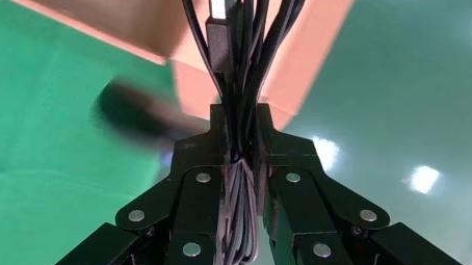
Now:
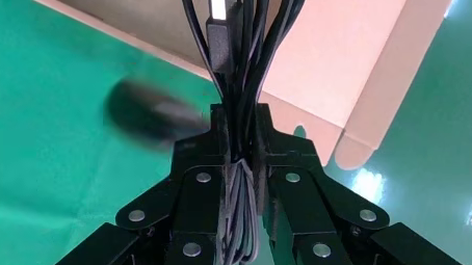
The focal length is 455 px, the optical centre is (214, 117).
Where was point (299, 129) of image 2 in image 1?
hidden
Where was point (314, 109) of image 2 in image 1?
hidden
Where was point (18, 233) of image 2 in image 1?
out of view
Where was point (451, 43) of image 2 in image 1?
[365, 18]
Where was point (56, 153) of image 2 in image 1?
out of view
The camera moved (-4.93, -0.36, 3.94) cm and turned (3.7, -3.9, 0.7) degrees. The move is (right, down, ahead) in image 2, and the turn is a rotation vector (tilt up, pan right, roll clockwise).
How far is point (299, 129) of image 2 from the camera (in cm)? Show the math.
Same point in image 1: hidden, so can't triangulate
Depth ~ 47.1 cm
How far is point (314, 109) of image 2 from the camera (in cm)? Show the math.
Same point in image 1: hidden, so can't triangulate
Depth ~ 47.4 cm
